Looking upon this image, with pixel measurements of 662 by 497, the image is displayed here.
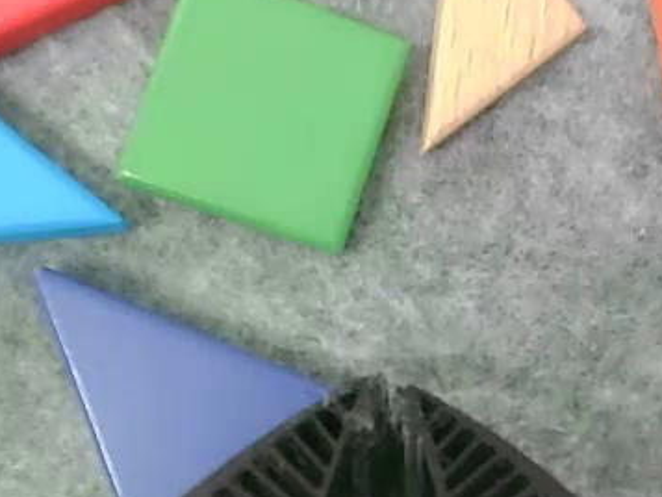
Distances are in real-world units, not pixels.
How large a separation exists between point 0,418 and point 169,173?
0.147ft

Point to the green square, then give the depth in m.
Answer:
(264,104), 0.130 m

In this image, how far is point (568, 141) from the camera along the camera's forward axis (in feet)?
0.47

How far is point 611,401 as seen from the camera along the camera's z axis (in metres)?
0.14

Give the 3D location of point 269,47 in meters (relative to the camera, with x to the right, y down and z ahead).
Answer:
(-0.009, -0.031, 0.130)

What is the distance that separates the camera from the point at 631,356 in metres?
0.14

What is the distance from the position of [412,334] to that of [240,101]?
1.81 inches

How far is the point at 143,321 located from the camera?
12.7 centimetres

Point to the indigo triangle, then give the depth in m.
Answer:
(165, 392), 0.126 m

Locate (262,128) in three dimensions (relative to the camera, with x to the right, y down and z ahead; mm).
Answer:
(-10, -18, 129)

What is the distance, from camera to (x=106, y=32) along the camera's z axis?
0.14m

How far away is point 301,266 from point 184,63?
1.41 inches

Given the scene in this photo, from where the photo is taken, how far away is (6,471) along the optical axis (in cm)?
13.2

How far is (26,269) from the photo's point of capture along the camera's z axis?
5.33 inches

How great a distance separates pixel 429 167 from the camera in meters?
0.14
